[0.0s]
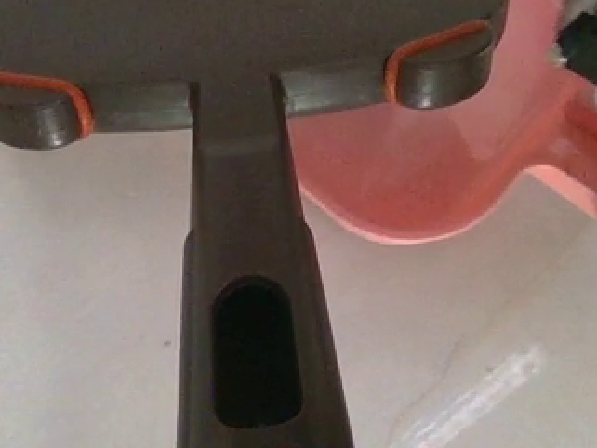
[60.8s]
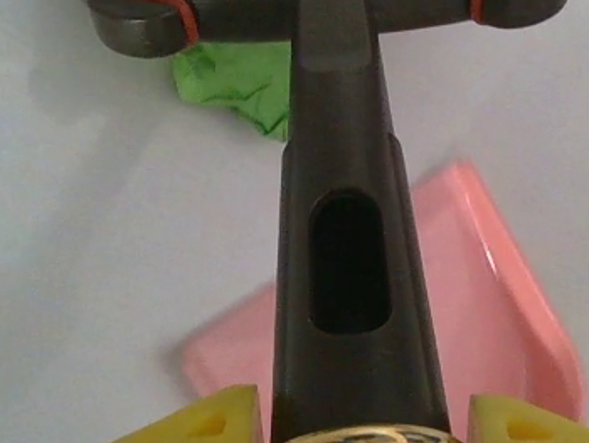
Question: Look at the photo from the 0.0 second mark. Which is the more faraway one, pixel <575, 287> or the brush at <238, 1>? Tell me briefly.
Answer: I think pixel <575, 287>.

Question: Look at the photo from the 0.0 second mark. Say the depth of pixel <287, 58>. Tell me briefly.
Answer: Depth: 173 mm.

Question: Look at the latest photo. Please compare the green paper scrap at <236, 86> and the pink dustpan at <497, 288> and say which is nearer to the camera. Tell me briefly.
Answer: The green paper scrap is closer.

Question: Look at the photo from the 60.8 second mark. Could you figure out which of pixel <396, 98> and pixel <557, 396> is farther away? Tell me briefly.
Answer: That would be pixel <557, 396>.

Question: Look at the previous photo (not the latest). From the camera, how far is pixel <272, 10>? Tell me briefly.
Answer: It's 182 mm away.

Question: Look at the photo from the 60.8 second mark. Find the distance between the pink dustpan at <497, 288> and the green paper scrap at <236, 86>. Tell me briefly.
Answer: They're about 152 mm apart.

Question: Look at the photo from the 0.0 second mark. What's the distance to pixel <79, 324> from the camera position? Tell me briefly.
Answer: 235 mm or so.

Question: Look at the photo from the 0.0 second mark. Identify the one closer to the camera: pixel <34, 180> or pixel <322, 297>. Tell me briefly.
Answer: Should be pixel <322, 297>.

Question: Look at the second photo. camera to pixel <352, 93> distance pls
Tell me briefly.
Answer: About 135 mm from the camera.

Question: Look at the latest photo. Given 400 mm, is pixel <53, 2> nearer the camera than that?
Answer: yes

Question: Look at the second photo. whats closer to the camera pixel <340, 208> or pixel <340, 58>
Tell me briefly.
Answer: Going with pixel <340, 208>.

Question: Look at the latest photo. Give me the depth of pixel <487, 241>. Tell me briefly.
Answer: I'd say 290 mm.

